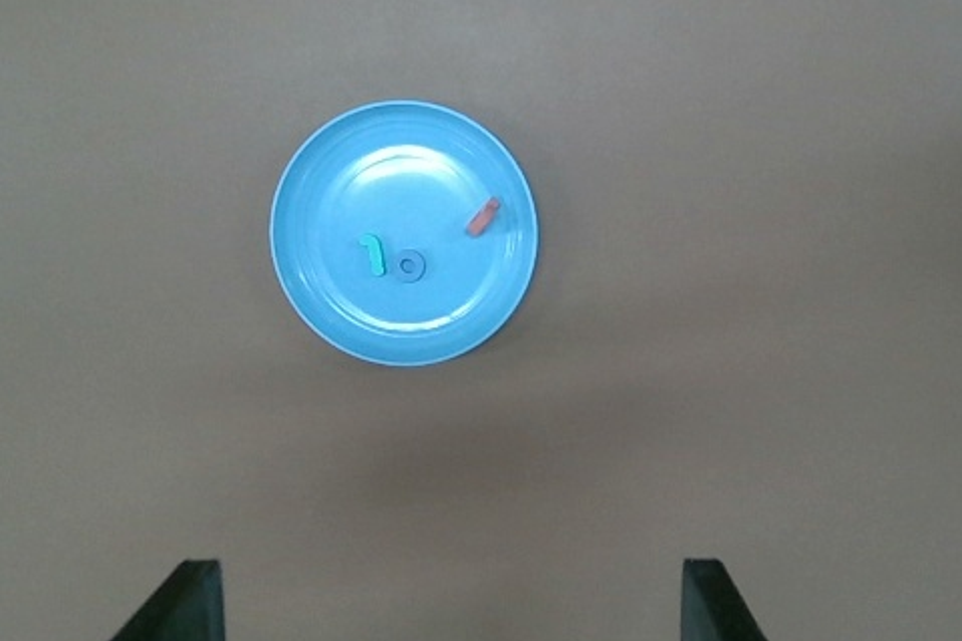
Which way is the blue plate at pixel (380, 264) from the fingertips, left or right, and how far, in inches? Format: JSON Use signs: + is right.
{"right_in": -3.3}
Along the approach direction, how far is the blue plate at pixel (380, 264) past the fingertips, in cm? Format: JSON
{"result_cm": 43.3}
